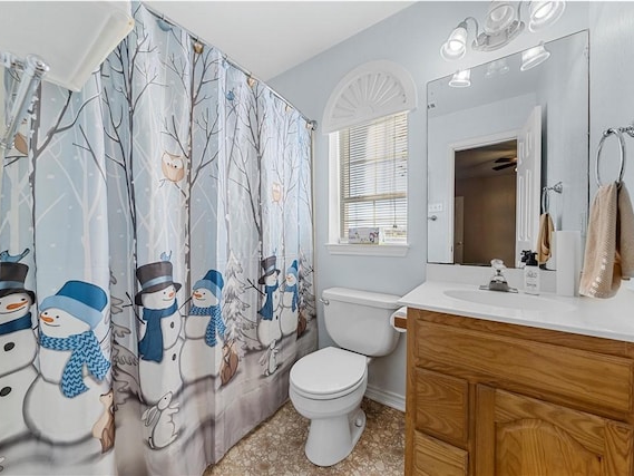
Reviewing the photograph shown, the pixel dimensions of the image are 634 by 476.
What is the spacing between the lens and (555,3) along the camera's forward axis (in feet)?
3.42

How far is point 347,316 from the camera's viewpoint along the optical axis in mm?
1611

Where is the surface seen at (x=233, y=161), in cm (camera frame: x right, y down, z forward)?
(-42, -40, 139)

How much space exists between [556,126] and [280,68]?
6.19ft

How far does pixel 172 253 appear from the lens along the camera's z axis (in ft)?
3.65

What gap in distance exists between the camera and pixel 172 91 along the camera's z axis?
1.13 m

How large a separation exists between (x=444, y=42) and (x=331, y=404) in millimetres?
1957

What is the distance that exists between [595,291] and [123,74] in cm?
169

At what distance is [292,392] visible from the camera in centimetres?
129

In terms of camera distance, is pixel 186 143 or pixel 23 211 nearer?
pixel 23 211

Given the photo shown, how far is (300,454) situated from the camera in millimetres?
1345

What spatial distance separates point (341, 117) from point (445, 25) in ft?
2.46

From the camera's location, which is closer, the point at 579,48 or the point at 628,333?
the point at 628,333

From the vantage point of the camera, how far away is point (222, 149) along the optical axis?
1.31m

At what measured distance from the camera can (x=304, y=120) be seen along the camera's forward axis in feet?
6.27

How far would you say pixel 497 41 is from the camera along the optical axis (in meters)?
1.21

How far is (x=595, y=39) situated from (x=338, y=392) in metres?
1.86

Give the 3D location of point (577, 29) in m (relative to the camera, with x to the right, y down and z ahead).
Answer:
(1.15, -0.92, 1.10)

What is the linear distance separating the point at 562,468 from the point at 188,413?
4.45 ft

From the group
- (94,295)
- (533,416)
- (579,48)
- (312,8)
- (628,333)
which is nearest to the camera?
(628,333)

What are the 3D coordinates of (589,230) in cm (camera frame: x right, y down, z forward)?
(84, -2, 76)

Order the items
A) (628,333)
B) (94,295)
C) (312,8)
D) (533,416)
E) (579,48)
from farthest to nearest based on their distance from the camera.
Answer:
(312,8) > (579,48) > (94,295) > (533,416) > (628,333)
